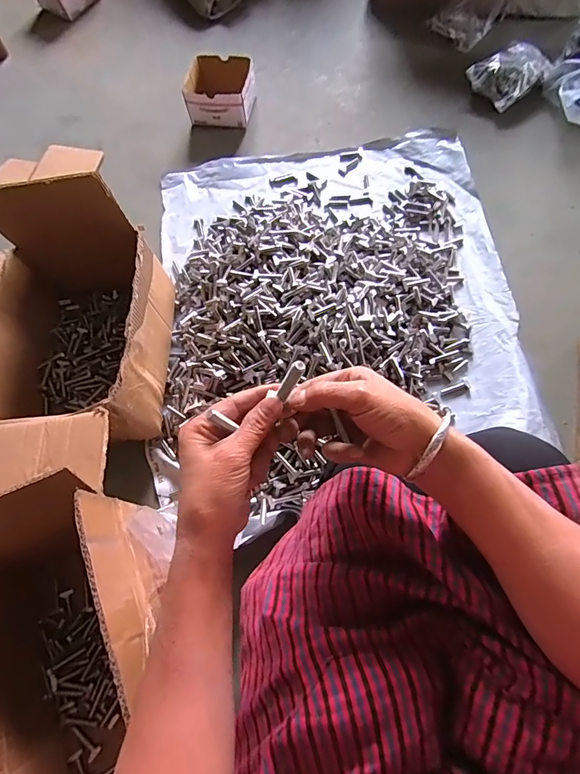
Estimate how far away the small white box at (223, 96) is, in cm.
100.8
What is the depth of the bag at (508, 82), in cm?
97.9
